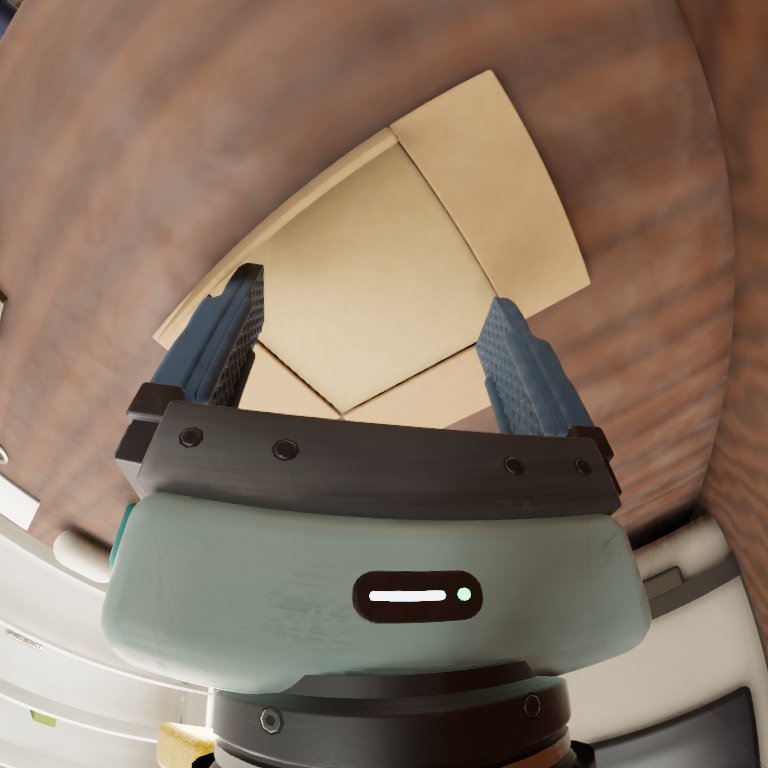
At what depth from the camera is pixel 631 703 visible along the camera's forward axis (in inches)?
10.30

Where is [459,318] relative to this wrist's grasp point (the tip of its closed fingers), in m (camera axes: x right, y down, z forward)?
(0.043, -0.002, 0.038)

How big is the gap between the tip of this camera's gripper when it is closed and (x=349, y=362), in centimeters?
6.2

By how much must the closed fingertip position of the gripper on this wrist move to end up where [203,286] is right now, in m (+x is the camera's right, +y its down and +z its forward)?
(-0.066, -0.005, -0.025)

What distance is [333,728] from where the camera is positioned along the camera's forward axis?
0.089 feet

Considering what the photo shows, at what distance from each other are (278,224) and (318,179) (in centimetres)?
3.0

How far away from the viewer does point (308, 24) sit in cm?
9.2

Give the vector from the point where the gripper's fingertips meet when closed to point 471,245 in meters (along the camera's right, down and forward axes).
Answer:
(0.043, -0.032, 0.007)

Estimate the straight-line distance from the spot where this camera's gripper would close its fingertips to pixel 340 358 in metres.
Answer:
0.06

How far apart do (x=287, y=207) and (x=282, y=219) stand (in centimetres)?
1.3

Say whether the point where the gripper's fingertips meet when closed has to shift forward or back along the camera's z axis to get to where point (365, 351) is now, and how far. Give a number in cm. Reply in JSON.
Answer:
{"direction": "forward", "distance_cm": 5.2}

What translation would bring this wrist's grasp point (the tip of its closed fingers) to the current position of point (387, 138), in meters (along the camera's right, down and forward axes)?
(0.004, -0.037, -0.062)

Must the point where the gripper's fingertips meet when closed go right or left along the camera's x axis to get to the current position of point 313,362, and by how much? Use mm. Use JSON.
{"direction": "left", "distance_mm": 37}

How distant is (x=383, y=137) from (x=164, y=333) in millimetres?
110

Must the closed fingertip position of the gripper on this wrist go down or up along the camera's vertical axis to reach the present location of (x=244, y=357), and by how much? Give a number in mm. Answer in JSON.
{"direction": "down", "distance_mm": 23}

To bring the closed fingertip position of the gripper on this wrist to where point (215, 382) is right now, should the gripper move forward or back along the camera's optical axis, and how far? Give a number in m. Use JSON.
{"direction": "back", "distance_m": 0.064}

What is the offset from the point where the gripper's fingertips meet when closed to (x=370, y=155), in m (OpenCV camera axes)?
(-0.001, -0.033, -0.059)

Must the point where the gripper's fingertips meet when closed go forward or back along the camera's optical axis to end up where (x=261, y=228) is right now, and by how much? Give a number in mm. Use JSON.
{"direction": "back", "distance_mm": 29}

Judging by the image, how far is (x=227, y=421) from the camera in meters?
0.06

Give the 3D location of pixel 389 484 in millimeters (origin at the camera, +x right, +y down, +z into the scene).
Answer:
(1, 17, 60)
